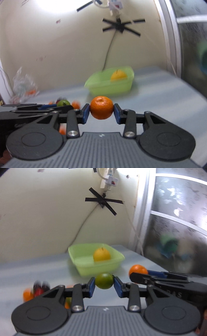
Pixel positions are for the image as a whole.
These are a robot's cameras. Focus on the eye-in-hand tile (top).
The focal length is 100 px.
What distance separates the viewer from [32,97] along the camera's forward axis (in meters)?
0.527

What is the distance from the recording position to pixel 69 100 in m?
0.372

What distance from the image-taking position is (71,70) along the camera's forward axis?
0.538 metres

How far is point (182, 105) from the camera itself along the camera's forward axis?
17.3cm

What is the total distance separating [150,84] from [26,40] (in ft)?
2.534

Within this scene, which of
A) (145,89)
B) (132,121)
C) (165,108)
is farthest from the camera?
(145,89)

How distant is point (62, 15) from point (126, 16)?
1.142 feet

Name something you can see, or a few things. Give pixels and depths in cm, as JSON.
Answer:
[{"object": "tabletop", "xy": [161, 93], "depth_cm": 25.1}]

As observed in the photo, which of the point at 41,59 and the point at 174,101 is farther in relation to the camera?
the point at 41,59

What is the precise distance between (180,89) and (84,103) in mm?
325

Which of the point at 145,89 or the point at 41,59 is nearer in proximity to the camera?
the point at 145,89

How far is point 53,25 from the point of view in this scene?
43.5 centimetres

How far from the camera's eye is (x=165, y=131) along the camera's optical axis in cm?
5.1

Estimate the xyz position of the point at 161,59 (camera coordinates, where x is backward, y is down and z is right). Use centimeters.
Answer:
(-46.7, -13.6, 35.1)

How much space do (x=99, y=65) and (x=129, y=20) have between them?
297 millimetres

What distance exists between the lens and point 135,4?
36.2 cm

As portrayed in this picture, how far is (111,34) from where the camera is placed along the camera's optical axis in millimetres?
445

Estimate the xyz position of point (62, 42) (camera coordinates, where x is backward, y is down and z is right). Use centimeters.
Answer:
(-47.4, -22.9, -21.2)
